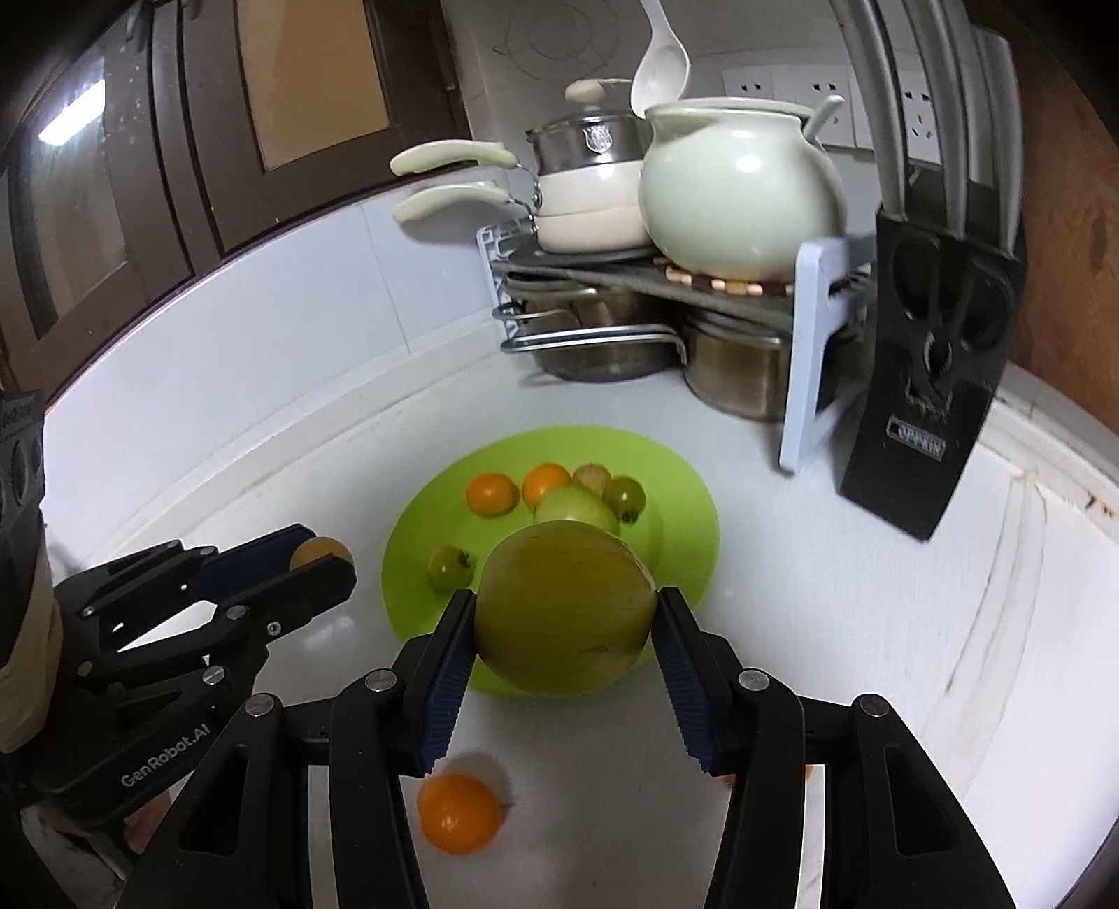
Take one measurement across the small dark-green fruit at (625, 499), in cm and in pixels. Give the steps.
True span ≈ 2.8 cm
Edges: (606, 486), (642, 510)
Span in pixels = √((642 − 606)² + (510 − 486)²) = 43 px
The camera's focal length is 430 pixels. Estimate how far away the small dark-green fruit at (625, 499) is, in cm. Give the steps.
Distance = focal length × true span ÷ span in pixels = 430 × 2.8 ÷ 43 = 28.0 cm
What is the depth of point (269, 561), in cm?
13.8
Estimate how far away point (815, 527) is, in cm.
25.2
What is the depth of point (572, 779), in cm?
16.8
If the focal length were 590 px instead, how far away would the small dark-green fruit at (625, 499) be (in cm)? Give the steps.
Distance = focal length × true span ÷ span in pixels = 590 × 2.8 ÷ 43 = 38.4 cm
